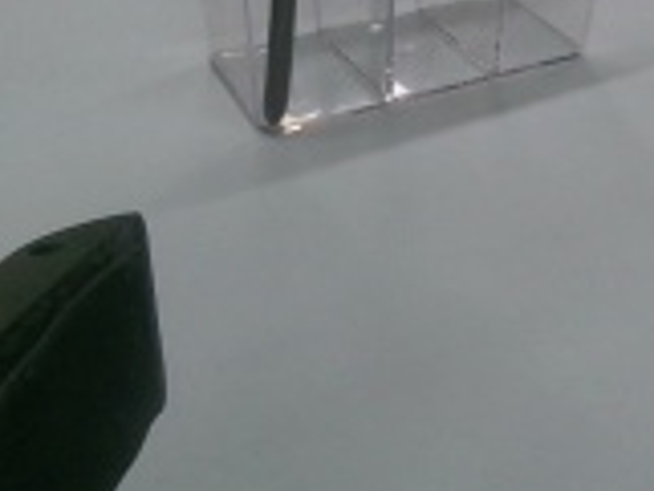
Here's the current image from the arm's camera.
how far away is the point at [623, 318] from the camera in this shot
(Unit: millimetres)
It's roughly 213 mm from the lens.
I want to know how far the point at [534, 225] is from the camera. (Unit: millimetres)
242 mm, roughly.
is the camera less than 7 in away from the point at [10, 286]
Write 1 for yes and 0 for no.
1
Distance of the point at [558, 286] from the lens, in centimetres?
Looks like 22 cm.
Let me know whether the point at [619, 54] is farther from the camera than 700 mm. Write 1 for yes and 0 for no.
0
